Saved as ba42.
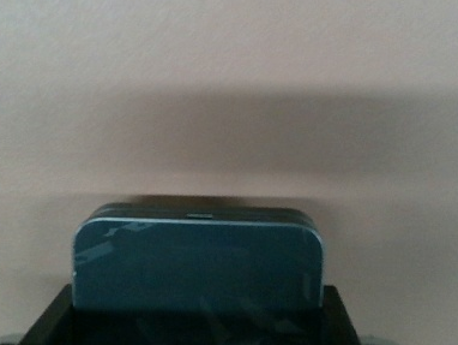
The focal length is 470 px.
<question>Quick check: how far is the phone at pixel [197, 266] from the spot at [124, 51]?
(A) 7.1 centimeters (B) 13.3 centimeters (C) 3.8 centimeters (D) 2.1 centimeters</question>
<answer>A</answer>
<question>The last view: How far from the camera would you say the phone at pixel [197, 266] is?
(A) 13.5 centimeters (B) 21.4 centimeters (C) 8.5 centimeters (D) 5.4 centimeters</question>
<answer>A</answer>
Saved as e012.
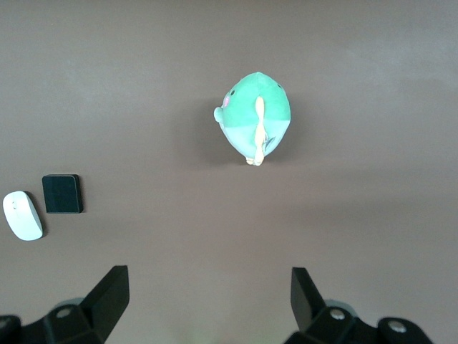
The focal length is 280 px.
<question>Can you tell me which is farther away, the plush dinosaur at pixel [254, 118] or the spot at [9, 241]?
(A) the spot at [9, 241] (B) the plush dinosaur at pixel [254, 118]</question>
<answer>A</answer>
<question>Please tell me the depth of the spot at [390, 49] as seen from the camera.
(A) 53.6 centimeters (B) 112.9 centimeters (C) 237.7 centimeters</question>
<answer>A</answer>
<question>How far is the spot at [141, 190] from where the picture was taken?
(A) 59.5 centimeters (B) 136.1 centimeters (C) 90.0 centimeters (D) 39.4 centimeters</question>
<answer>A</answer>
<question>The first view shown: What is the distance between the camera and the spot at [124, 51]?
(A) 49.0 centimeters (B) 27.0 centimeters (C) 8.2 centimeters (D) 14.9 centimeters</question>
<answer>D</answer>
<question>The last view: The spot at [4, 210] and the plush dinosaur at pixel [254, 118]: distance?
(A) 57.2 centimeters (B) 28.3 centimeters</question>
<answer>A</answer>
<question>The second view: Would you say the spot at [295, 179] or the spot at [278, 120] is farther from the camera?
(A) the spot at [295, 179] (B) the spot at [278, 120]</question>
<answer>A</answer>
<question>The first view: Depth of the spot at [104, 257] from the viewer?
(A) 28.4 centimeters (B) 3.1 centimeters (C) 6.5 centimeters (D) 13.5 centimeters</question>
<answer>D</answer>
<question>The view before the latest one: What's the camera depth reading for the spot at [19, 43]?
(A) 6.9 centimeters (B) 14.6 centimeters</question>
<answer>B</answer>
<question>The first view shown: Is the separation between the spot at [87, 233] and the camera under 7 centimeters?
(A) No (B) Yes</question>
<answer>A</answer>
